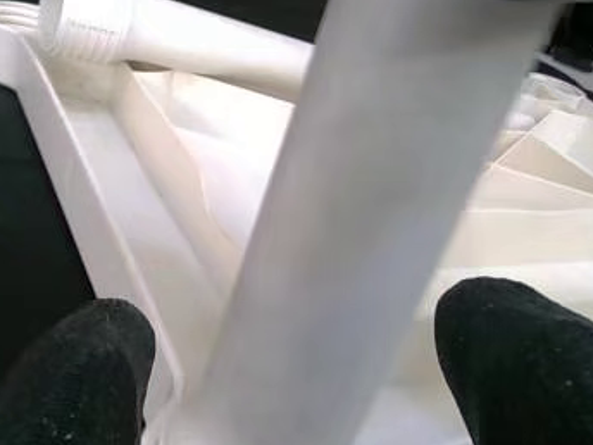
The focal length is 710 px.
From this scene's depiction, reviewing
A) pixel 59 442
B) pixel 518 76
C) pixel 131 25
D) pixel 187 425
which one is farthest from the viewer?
pixel 131 25

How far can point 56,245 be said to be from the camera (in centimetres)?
26.3

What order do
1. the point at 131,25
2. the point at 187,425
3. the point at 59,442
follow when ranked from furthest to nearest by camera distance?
the point at 131,25, the point at 187,425, the point at 59,442

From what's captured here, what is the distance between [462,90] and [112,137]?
237 millimetres

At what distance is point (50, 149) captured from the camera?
0.30 metres

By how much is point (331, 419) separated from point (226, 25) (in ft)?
0.85

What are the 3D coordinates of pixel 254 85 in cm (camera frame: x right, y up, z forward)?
(-2.3, 7.0, 36.1)

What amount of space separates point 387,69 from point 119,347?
5.5cm

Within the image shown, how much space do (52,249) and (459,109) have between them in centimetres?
19.7

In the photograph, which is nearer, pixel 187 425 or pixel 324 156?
pixel 324 156

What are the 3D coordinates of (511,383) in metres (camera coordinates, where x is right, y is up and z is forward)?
(0.024, -0.019, 0.081)

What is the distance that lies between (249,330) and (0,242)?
0.16 m

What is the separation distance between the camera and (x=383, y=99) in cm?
10.5

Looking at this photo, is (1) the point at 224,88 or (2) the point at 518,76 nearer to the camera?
(2) the point at 518,76

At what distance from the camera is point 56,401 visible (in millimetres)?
69

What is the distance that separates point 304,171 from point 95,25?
9.20 inches

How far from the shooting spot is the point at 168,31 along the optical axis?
33.2cm

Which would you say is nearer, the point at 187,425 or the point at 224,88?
the point at 187,425

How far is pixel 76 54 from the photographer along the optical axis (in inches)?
12.48

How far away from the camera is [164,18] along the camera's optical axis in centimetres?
33.1

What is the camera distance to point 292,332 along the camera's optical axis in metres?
0.12

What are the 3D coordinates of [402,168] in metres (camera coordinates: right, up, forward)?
(0.016, 0.008, 0.109)

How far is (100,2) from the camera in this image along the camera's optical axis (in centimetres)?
31.4
